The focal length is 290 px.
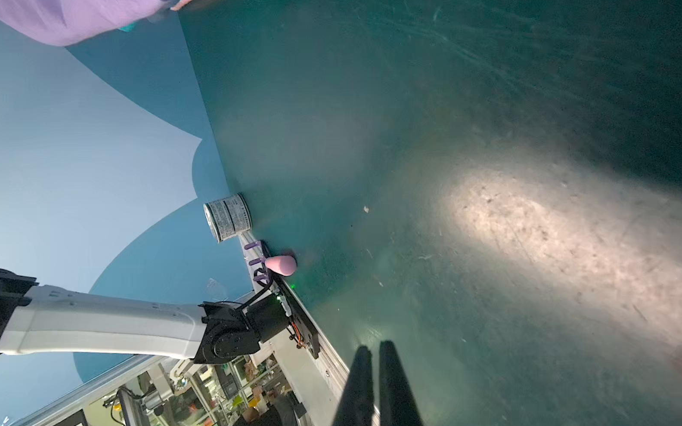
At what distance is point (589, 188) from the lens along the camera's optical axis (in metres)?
0.089

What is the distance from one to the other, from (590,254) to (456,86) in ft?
0.259

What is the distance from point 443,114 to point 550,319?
0.096 meters

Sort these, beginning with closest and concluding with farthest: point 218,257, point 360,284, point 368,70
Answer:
point 368,70 → point 360,284 → point 218,257

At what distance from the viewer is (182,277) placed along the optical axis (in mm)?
748

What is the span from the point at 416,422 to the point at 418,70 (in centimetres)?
12.6

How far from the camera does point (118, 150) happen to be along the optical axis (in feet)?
1.869

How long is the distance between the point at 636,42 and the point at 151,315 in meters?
0.508

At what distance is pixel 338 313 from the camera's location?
34.2 centimetres

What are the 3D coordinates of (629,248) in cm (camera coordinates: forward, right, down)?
(8.6, 9.4, 1.1)

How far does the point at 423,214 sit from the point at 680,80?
111 mm

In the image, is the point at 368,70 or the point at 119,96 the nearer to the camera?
the point at 368,70

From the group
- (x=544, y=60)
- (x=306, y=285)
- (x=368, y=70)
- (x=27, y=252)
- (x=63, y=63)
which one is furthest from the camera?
(x=27, y=252)

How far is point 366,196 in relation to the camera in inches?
8.07

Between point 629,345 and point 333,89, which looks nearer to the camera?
point 629,345

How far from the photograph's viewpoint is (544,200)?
103mm

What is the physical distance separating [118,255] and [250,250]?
27.8 cm

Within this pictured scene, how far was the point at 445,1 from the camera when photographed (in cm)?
10.8

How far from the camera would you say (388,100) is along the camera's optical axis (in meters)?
0.154

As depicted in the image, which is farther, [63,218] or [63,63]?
[63,218]

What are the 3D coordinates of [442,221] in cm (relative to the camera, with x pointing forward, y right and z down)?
(15.2, 5.5, 0.4)

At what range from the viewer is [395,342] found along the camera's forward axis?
24.6 centimetres

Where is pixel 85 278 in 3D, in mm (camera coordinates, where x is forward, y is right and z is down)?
(643, -507, 121)
